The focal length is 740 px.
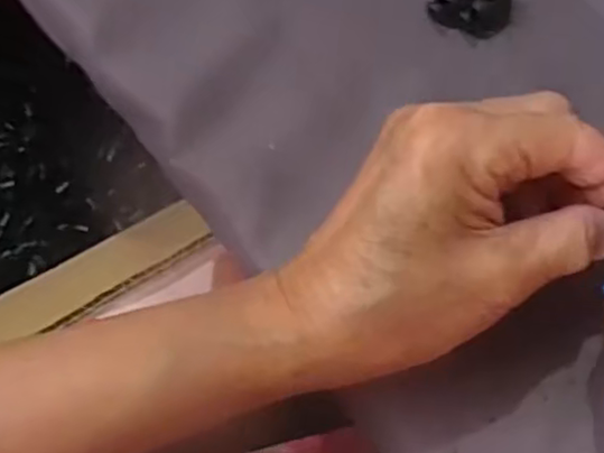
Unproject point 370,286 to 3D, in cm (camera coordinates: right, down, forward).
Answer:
(2.0, 1.8, 21.5)

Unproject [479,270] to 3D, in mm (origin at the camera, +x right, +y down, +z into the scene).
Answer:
(53, 13, 216)

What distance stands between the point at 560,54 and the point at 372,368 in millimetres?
152

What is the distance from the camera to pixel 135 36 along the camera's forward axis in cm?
28.9

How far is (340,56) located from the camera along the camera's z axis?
0.946 ft

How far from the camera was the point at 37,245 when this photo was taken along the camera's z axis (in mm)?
753

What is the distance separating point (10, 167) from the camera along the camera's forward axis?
0.753 meters

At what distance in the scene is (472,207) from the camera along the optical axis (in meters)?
0.215

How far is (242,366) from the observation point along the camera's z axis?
0.742ft

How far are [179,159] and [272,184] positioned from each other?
3.6 cm

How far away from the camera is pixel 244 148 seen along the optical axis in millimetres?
279

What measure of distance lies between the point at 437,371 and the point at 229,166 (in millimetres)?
109

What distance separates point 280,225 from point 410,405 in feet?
0.274

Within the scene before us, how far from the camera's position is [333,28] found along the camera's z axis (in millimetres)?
290

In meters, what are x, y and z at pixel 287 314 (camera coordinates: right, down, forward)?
(-0.004, 0.027, 0.225)

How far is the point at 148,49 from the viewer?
0.287 metres

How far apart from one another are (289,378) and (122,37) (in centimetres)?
14.3
